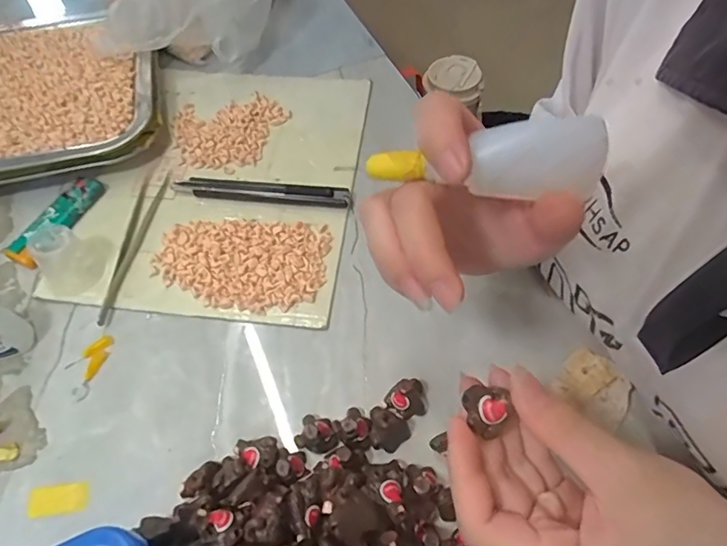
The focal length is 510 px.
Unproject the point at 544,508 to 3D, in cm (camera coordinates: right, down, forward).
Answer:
(7.3, 9.4, 20.5)

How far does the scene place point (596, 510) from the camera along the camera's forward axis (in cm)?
18.6

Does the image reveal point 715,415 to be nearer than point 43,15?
Yes

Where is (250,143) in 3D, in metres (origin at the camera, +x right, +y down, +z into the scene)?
(-0.091, -0.104, 0.412)

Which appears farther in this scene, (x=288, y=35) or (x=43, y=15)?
(x=43, y=15)

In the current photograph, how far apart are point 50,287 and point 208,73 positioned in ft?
0.782

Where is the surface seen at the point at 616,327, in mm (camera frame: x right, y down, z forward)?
(126, 27, 254)

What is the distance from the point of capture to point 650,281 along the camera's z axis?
22.8 centimetres

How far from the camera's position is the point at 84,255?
1.175ft

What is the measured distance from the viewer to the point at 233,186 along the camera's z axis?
15.15 inches

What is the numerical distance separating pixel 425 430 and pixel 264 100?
0.306m

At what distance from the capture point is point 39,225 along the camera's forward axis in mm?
369

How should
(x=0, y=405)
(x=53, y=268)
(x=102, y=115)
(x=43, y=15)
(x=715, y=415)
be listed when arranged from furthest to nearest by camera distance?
1. (x=43, y=15)
2. (x=102, y=115)
3. (x=53, y=268)
4. (x=0, y=405)
5. (x=715, y=415)

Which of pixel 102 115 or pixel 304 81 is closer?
pixel 102 115

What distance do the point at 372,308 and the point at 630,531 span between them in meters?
0.197

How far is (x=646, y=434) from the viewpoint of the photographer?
11.16 inches

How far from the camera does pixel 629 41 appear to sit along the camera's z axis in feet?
0.801

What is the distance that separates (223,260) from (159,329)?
0.061 meters

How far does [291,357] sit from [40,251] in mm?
197

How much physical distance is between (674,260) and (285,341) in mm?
217

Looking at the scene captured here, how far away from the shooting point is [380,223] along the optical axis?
0.698 feet

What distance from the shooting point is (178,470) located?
0.284 m

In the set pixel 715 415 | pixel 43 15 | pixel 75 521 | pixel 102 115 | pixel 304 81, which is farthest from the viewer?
pixel 43 15
